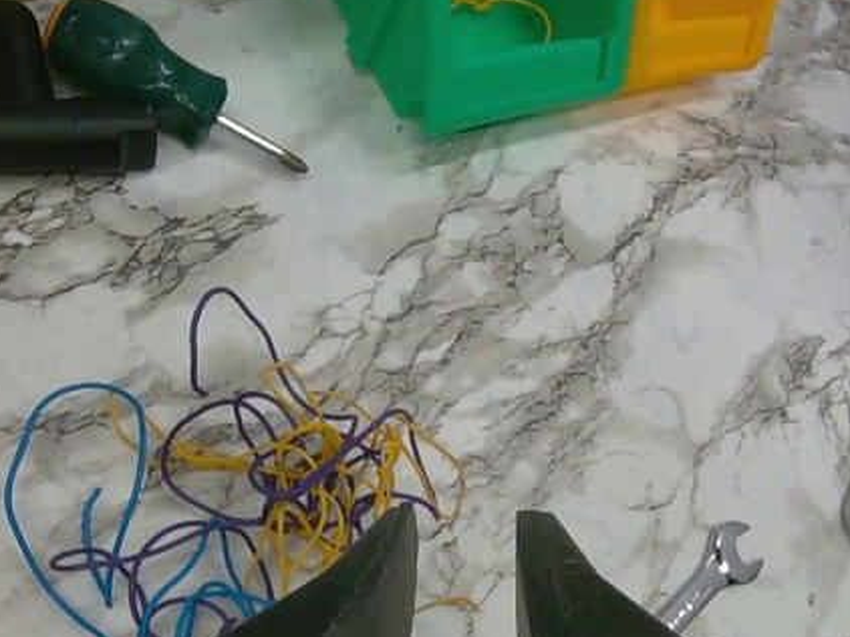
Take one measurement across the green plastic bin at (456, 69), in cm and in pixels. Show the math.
Actual size: about 13.1 cm
Edge pixels: (349, 37), (629, 37)
Apparent size = 629 - 349 = 280 px
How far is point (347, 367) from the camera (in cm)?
31.0
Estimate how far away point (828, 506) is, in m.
0.410
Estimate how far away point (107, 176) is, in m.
0.291
